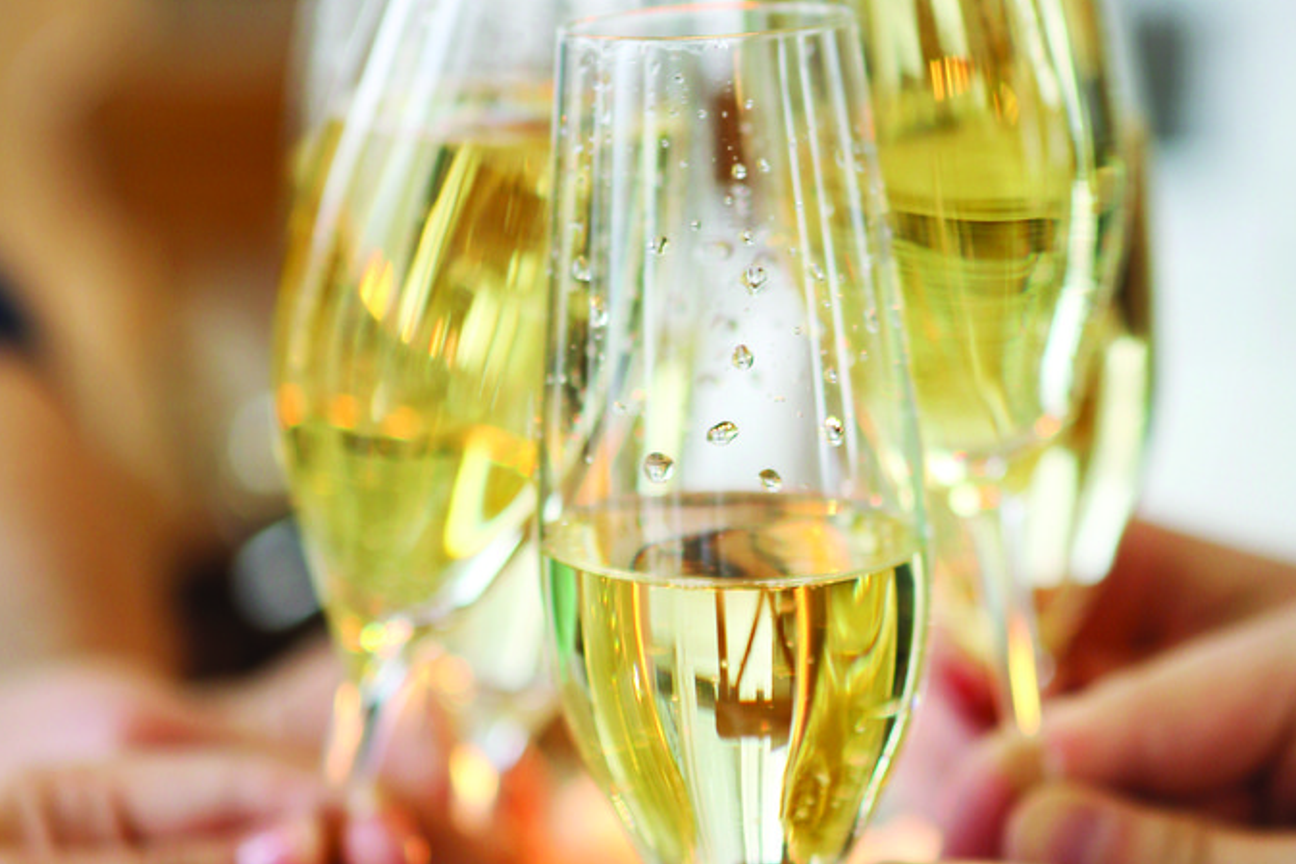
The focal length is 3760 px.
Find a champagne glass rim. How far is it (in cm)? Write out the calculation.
Position in the image: (713, 22)
Edge pixels: (561, 29), (854, 18)
Size in pixels = sqrt((854 - 561)^2 + (29 - 18)^2) = 293 px
Physical size ≈ 4.3 cm
Distance = focal length * physical size / size in pixels = 3760 * 4.3 / 293 = 55.2 cm
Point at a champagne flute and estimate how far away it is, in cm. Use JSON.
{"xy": [746, 716], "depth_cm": 55.1}
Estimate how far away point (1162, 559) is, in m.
0.84
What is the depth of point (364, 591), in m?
0.70
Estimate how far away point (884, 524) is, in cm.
55.2
